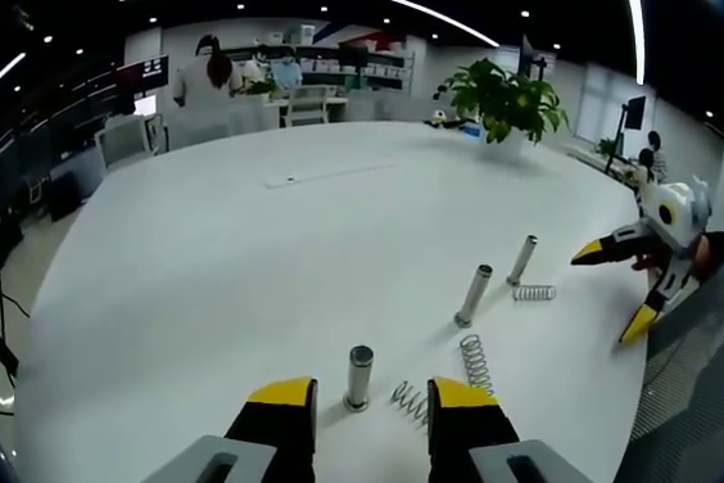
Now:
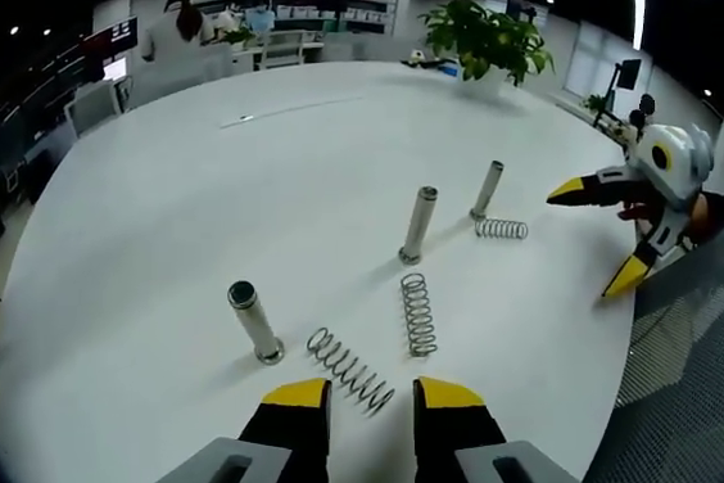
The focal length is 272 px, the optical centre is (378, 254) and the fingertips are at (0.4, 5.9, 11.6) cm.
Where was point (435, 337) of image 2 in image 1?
[491, 384]
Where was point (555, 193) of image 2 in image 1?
[577, 255]
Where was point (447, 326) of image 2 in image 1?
[498, 376]
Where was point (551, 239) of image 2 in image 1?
[575, 297]
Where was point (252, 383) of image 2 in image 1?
[339, 427]
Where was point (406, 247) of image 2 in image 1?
[462, 313]
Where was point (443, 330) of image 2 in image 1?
[497, 379]
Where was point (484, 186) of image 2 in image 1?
[519, 258]
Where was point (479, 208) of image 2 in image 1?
[515, 276]
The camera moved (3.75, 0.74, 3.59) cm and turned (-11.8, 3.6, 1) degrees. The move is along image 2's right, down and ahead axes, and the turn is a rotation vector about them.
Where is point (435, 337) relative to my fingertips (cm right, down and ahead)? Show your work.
In image 1: (491, 384)
Lens distortion: too large to triangulate
Estimated depth ≈ 15.7 cm
Right of the camera ≈ 3.5 cm
Down from the camera ≈ 5.0 cm
From the fingertips = (right, down, depth) - fingertips = (3.5, 5.0, 15.7) - (0.4, 5.9, 11.6) = (3.1, -0.9, 4.1) cm
Between the fingers? no
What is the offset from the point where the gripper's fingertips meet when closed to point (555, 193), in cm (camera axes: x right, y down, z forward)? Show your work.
In image 1: (577, 255)
Lens distortion: too large to triangulate
Estimated depth ≈ 24.9 cm
Right of the camera ≈ 19.6 cm
Down from the camera ≈ -6.8 cm
From the fingertips = (right, down, depth) - fingertips = (19.6, -6.8, 24.9) - (0.4, 5.9, 11.6) = (19.2, -12.7, 13.3) cm
Between the fingers? no
